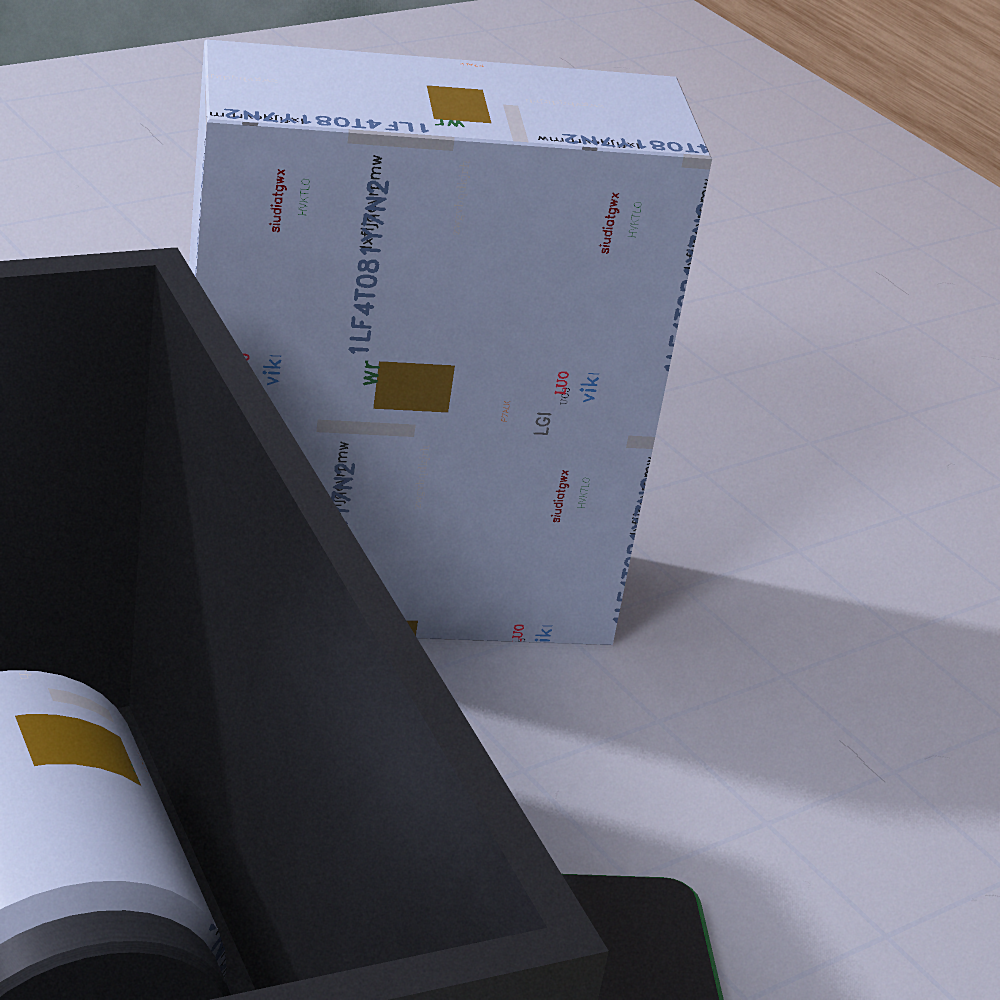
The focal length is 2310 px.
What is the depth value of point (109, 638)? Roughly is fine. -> 750 mm
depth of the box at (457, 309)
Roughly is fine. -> 750 mm
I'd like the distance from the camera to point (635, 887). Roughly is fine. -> 722 mm
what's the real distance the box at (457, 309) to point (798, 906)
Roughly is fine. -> 221 mm
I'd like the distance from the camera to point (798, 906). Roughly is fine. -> 737 mm
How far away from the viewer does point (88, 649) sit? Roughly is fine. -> 749 mm
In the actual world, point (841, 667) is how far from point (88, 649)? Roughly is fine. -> 276 mm
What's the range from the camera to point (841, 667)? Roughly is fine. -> 846 mm
